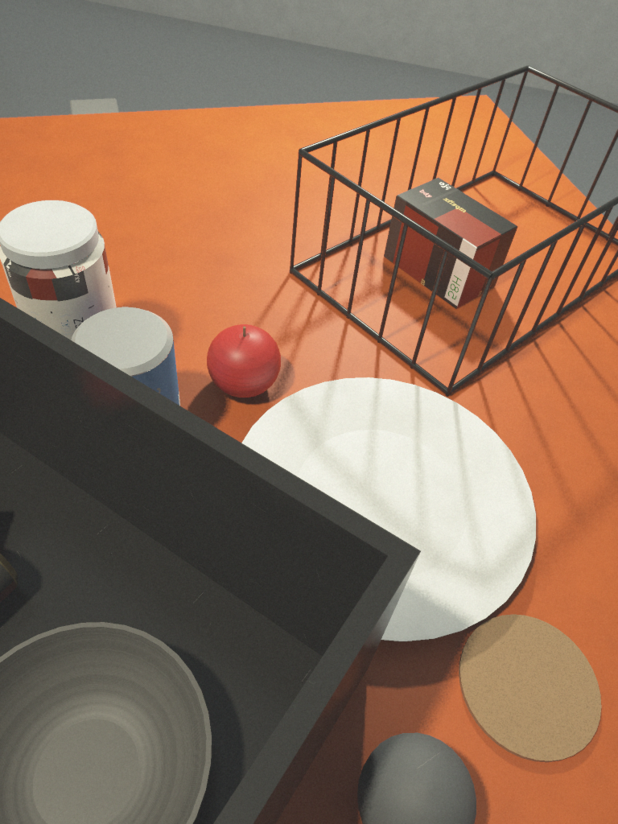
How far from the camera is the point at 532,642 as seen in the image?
1.517ft

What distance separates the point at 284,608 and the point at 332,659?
156mm

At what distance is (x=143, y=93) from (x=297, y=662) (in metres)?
2.949

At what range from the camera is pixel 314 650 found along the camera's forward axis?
1.464ft

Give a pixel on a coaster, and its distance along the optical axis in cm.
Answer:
[529,688], 44.1 cm

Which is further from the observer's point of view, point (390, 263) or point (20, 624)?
point (390, 263)

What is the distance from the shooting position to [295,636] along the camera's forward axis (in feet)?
1.473

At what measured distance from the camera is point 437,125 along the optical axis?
976mm

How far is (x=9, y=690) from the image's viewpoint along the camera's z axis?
38.8 centimetres

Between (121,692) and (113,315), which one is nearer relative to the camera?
(121,692)

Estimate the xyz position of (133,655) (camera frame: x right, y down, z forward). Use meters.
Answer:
(-0.111, 0.153, 0.405)

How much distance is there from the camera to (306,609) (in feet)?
1.343

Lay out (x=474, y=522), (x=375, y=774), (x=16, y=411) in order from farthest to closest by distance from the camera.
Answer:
(x=474, y=522) > (x=16, y=411) > (x=375, y=774)

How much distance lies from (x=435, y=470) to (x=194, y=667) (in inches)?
9.96

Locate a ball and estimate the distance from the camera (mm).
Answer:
(415, 784), 342 mm

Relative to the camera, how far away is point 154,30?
328.3 cm

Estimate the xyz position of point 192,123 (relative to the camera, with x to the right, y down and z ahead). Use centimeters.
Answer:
(-16.5, -41.0, 91.8)

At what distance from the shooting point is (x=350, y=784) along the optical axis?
0.398 meters

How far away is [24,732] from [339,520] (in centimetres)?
24.4
